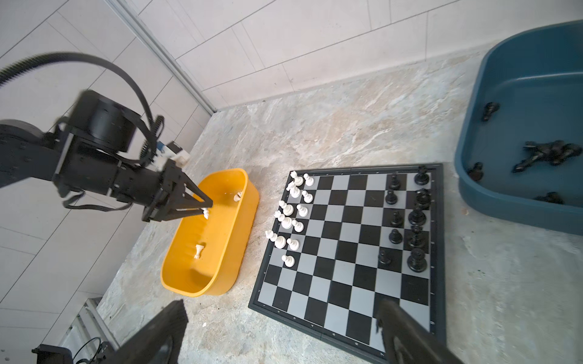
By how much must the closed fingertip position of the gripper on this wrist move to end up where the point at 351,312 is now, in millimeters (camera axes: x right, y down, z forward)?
(90, 87, 163)

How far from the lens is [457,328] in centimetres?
22.1

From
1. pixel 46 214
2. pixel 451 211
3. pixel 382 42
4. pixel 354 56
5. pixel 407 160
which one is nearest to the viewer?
pixel 451 211

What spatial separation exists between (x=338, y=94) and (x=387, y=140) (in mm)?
197

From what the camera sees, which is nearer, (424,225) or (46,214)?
(424,225)

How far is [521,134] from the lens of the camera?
27.3 centimetres

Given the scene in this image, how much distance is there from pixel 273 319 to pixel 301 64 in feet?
1.877

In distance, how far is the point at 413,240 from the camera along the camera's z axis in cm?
25.0

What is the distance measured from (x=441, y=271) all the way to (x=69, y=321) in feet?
3.012

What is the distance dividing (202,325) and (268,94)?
2.094ft

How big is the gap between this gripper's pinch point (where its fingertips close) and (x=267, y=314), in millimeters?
245

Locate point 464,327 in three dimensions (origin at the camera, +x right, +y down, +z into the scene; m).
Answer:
(0.198, 0.131, 0.218)

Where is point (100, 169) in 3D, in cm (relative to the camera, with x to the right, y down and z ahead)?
(-25.3, -3.6, 28.7)

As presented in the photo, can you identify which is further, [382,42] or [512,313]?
[382,42]

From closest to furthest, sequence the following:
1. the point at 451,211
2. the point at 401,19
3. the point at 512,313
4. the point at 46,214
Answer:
the point at 512,313 < the point at 451,211 < the point at 401,19 < the point at 46,214

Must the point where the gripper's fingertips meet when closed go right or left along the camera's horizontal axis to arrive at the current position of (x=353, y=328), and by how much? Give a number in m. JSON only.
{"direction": "right", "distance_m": 0.090}

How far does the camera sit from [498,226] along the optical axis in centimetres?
24.4

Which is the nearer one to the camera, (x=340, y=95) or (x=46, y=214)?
(x=340, y=95)

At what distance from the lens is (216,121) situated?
0.780 meters

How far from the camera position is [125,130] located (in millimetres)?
296

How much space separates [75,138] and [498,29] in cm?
69.2

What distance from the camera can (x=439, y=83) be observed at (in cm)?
37.7

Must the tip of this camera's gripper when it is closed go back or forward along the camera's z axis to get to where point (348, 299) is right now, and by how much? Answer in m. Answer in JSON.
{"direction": "forward", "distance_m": 0.171}

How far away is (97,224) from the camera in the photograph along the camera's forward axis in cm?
62.1

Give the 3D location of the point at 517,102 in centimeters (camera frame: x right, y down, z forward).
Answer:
(33.9, -12.6, 29.4)

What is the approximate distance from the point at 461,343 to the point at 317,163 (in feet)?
1.059

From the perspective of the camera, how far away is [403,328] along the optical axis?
0.073 m
